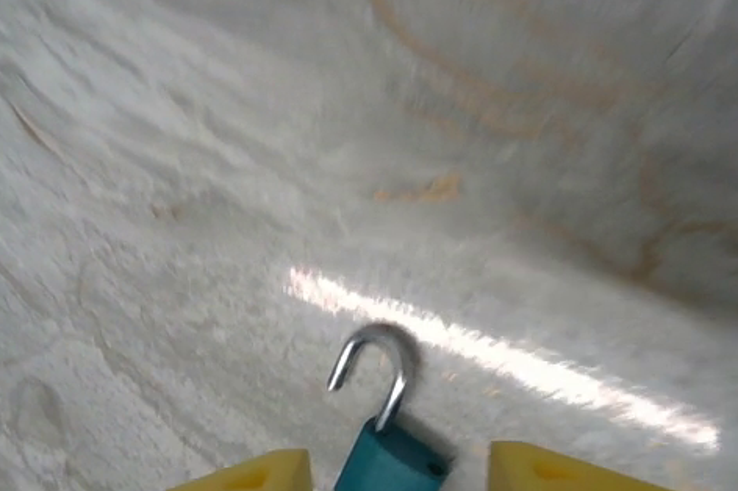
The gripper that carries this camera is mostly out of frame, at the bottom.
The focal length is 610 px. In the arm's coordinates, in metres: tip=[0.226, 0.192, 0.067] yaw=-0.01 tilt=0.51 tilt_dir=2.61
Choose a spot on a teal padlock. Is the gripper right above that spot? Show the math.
Teal padlock: at (393, 476)
Going straight down, the gripper lands at: (504, 350)
Offset right in the picture ≈ -0.024 m
Offset up in the picture ≈ -0.033 m
Picture right, in the arm's axes = (cos(yaw), sin(yaw)) = (cos(-0.01), sin(-0.01)) = (1.000, -0.010)
Picture up, in the arm's axes = (-sin(yaw), cos(yaw)) = (0.010, 1.000)
Move = offset right × picture right + offset up × picture up = -0.024 × (1.000, -0.010) + (-0.033) × (0.010, 1.000) = (-0.024, -0.033) m
New position = tip + move = (0.226, 0.192) + (-0.024, -0.033) = (0.202, 0.159) m
Distance to move = √((-0.024)² + (-0.033)²) = 0.041 m
Lined up (within 0.02 m)? 0.041 ≥ 0.02, so no
